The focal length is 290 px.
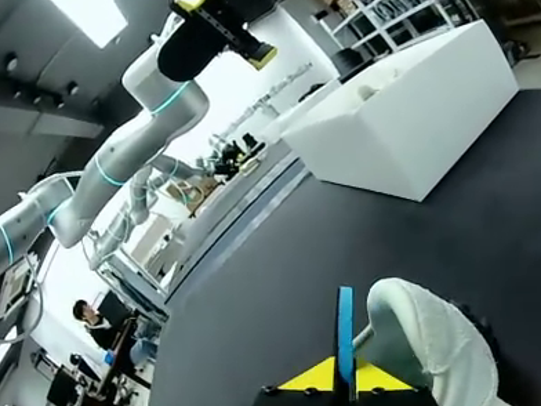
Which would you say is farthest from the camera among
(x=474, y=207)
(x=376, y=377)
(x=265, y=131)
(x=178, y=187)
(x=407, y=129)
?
(x=178, y=187)

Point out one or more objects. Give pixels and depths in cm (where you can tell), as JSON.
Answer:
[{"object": "thin blue insole", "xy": [344, 322]}, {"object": "shoe", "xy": [445, 347], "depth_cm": 8.1}]

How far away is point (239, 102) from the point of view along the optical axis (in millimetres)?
4376

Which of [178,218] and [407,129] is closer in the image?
[407,129]

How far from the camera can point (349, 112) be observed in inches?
11.93

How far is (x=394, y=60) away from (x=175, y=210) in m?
4.242

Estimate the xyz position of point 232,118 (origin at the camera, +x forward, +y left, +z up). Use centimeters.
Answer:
(437.5, 63.2, 131.4)

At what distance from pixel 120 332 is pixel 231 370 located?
6.444 ft

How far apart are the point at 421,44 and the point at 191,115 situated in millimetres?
452

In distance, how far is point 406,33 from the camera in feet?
11.045

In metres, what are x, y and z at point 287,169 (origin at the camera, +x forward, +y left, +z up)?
(1.152, -0.065, 0.134)

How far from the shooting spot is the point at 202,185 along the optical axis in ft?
14.215

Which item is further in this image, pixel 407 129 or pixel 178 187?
pixel 178 187

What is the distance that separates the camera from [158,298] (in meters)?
2.009

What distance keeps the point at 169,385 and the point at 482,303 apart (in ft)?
2.013

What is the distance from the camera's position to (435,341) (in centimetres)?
8.2

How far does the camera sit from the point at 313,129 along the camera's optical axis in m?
0.436

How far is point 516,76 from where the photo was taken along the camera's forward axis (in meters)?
1.874
